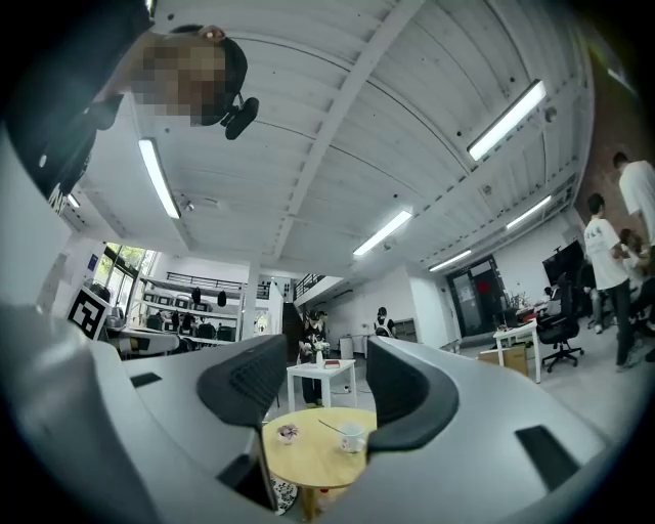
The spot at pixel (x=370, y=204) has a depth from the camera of 2.32 m.
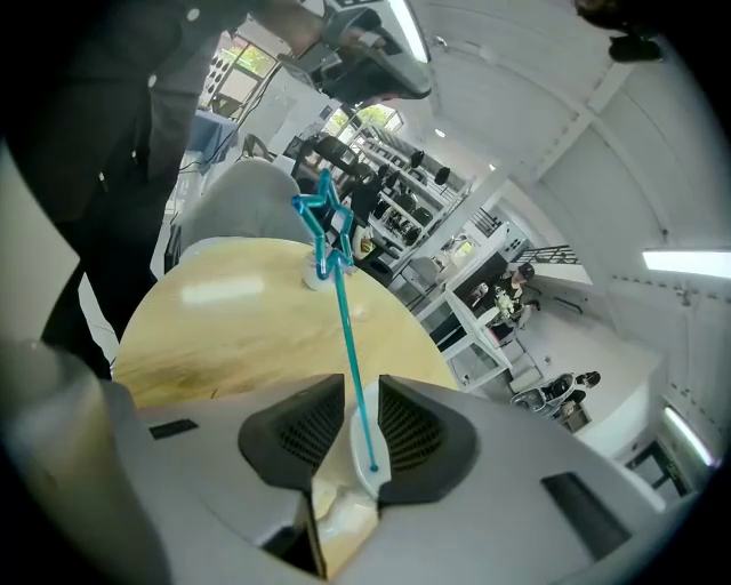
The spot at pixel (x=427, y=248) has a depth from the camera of 2.59 m.
